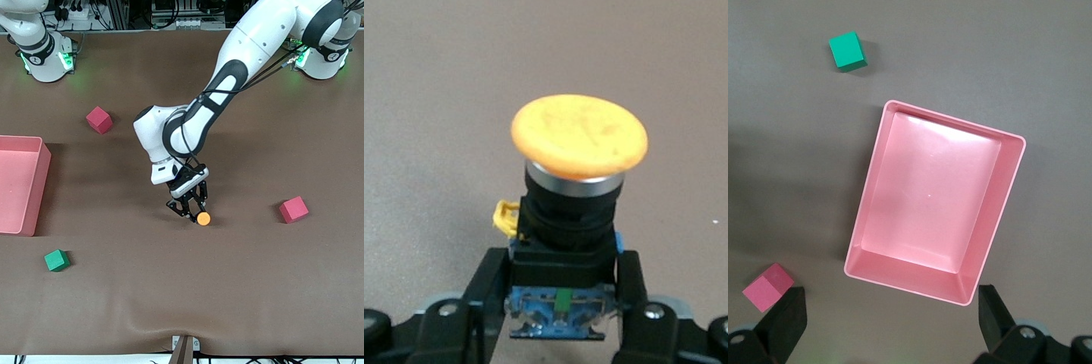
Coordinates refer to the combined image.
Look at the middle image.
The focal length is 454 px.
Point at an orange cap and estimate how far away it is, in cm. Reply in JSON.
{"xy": [579, 134], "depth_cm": 11.7}
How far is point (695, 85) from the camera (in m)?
0.297
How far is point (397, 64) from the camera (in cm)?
28.7
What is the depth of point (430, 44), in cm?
30.1
